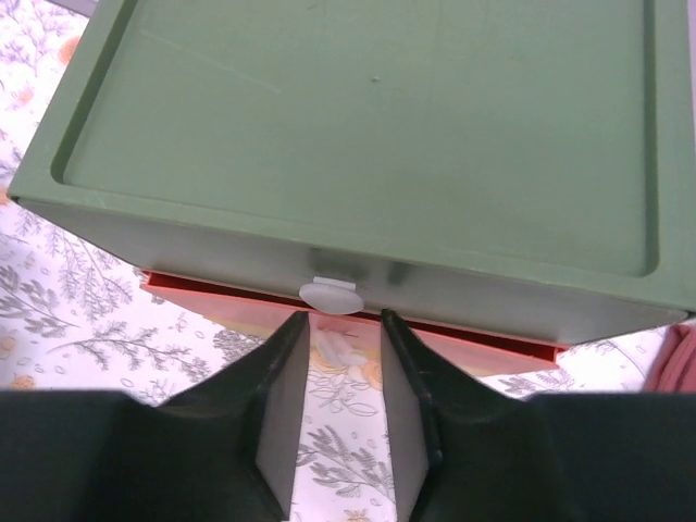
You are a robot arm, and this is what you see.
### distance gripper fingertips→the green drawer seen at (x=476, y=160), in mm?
69 mm

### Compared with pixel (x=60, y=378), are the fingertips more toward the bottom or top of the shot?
top

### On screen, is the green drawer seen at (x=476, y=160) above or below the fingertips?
above

